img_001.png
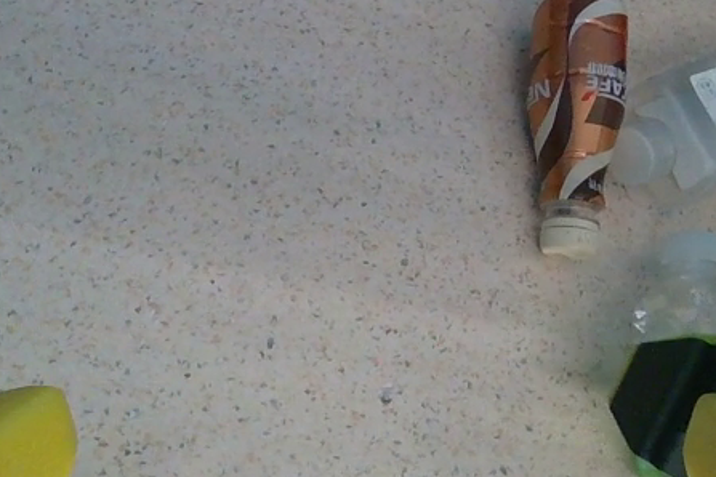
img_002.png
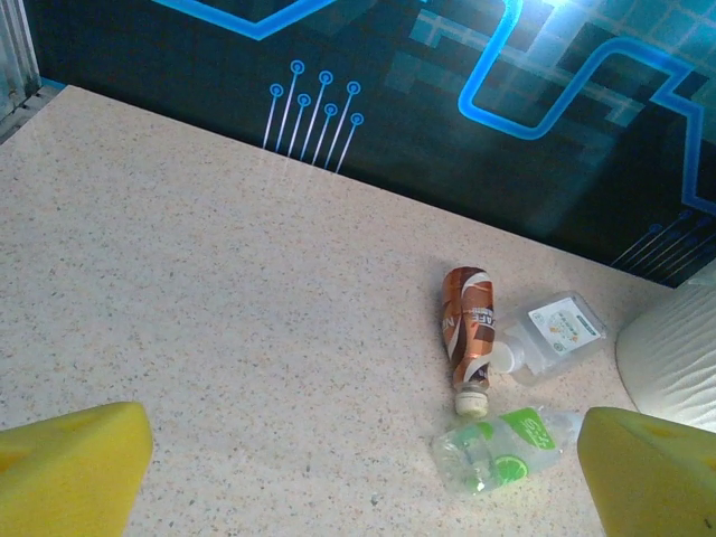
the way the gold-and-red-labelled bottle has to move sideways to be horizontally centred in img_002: left.
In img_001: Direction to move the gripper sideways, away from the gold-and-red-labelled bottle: left.
